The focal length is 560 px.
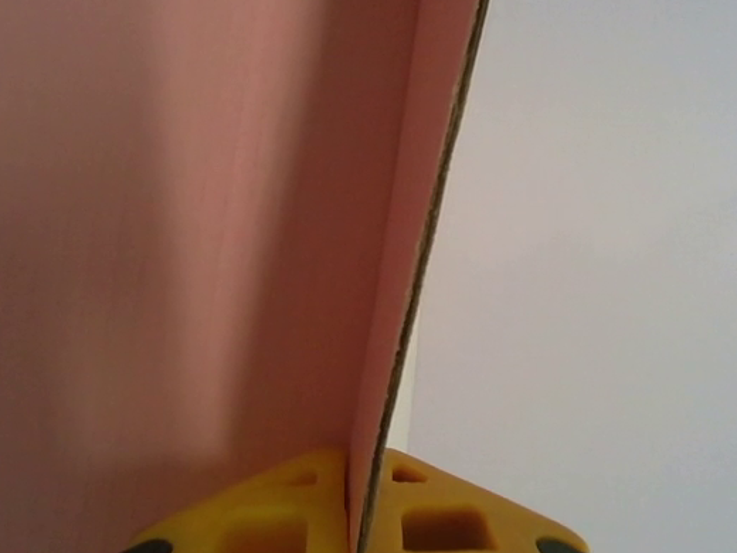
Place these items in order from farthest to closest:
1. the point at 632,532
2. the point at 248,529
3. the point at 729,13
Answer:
the point at 632,532, the point at 729,13, the point at 248,529

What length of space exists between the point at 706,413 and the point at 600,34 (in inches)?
12.61

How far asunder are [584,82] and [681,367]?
0.813 ft

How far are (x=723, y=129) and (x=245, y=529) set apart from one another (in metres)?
0.47

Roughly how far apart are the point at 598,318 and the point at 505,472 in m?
0.18

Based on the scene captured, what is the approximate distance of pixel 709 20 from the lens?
0.41 meters

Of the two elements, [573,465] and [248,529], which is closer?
[248,529]

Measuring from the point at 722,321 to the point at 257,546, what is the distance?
480mm

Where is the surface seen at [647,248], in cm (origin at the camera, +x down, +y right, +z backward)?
(-2.3, 22.7, -45.9)

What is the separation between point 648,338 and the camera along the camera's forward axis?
471 millimetres

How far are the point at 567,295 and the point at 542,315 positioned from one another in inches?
1.11

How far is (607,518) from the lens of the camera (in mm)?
513

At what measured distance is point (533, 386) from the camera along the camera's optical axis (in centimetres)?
51.4

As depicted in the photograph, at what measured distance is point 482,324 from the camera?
52.0 cm

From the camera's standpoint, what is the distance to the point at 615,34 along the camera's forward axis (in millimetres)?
435

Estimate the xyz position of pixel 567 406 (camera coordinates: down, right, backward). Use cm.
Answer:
(11.7, 17.9, -50.6)

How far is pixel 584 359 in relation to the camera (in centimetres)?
49.3

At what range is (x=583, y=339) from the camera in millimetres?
491

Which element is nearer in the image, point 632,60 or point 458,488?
point 458,488

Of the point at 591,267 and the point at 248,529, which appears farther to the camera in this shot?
the point at 591,267

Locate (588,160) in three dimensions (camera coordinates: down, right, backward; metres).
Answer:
(-0.095, 0.181, -0.461)

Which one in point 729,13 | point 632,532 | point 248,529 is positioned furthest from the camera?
point 632,532

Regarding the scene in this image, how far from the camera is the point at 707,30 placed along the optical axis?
1.358 feet
